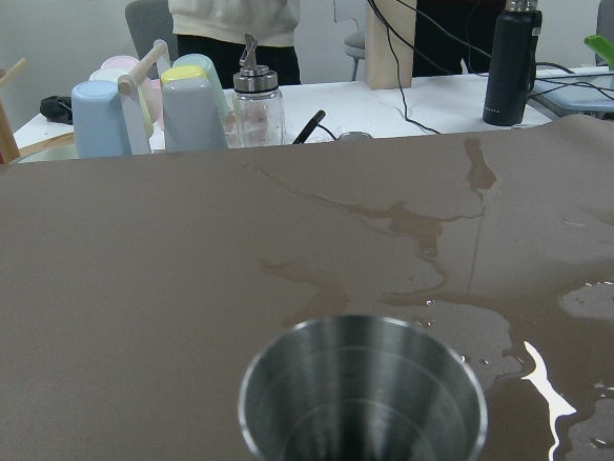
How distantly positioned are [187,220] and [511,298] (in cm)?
24.9

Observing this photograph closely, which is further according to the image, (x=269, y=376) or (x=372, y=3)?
(x=372, y=3)

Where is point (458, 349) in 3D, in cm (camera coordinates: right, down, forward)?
(8.2, 6.5, 26.2)

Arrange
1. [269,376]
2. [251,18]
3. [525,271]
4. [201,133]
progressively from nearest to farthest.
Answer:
1. [269,376]
2. [525,271]
3. [201,133]
4. [251,18]

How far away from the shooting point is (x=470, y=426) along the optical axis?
0.11 meters

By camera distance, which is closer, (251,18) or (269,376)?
(269,376)

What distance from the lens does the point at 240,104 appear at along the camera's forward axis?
1.879 ft

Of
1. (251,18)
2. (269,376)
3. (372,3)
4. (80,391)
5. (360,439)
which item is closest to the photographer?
(269,376)

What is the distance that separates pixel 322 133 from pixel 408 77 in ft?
1.20

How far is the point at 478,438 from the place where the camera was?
99mm

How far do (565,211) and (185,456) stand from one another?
332 mm

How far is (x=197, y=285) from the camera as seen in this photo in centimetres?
32.2

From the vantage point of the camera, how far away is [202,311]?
0.30 meters

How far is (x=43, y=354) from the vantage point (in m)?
0.27

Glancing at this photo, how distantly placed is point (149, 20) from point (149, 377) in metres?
1.94

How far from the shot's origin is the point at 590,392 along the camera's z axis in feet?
0.77

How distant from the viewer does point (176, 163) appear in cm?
50.1

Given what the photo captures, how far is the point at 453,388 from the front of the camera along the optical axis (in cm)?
11.8

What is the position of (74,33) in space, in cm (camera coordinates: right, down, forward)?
(-100.0, -84.7, 213.4)

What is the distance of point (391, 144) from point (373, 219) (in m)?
0.17

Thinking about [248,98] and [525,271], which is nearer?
[525,271]

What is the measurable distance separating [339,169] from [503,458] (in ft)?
1.03

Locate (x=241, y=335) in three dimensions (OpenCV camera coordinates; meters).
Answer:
(-0.038, 0.060, 0.279)
